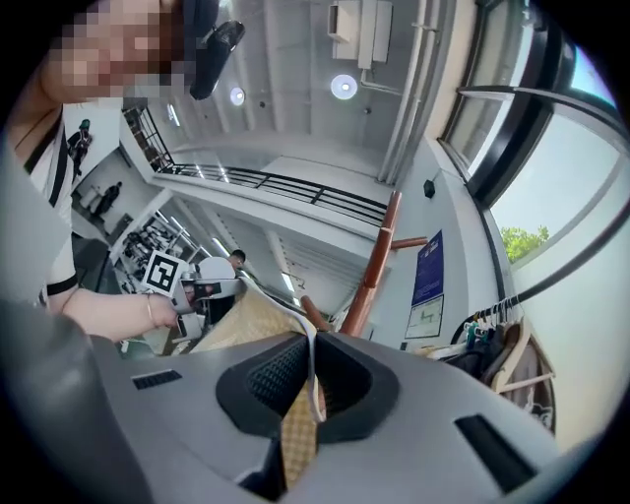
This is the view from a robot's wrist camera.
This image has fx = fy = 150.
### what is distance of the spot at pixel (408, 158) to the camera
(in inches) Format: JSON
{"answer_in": 92.4}

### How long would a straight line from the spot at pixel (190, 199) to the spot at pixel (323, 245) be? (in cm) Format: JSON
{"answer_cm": 336.1}

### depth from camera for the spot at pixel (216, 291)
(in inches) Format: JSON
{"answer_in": 9.2}

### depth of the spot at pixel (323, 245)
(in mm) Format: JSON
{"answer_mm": 1946}

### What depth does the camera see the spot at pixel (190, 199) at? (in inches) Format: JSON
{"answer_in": 108.5}

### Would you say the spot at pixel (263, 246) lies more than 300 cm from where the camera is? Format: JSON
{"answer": true}

